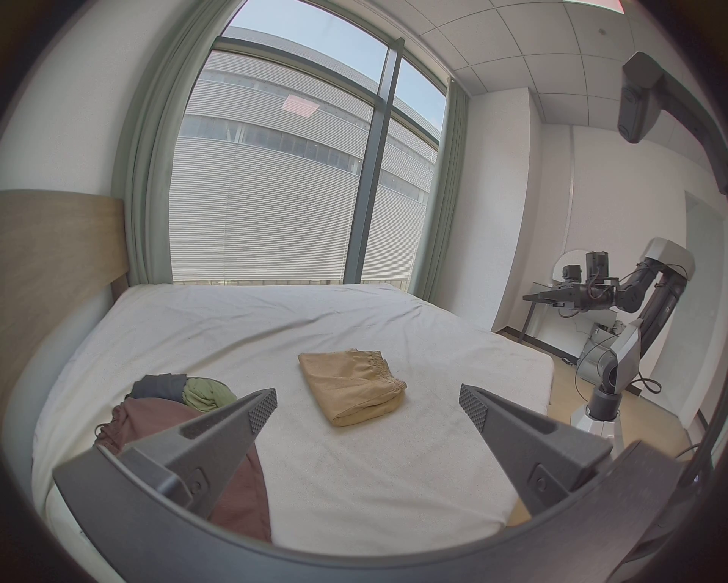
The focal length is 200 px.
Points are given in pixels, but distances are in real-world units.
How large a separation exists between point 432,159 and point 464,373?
2.182 meters

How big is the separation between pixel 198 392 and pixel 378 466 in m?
0.401

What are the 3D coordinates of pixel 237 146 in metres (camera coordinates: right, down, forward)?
(-0.795, -0.914, 0.925)

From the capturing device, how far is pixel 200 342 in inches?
20.02

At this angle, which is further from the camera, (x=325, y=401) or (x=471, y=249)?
(x=471, y=249)

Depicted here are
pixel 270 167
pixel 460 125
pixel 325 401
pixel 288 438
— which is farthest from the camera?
pixel 460 125

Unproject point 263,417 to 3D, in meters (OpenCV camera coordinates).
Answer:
(-0.048, 0.060, 0.077)

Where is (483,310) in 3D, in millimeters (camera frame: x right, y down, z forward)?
(1254, 194, 1871)

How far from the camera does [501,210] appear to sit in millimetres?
1659

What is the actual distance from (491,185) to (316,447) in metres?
2.451

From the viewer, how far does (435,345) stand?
82.1 centimetres

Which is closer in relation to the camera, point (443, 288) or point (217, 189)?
point (217, 189)

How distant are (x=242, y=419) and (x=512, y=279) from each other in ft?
7.731

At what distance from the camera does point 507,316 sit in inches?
83.64

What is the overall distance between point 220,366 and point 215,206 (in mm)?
1034

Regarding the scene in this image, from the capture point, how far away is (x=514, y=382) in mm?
605

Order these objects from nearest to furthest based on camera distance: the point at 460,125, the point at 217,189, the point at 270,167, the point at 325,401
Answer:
the point at 325,401, the point at 217,189, the point at 270,167, the point at 460,125

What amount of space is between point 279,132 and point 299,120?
0.182 m

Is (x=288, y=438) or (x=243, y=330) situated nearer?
(x=288, y=438)

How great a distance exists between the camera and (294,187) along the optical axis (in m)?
1.241

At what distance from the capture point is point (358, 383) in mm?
475

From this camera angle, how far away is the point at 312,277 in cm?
154.4

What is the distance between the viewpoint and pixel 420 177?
1816mm
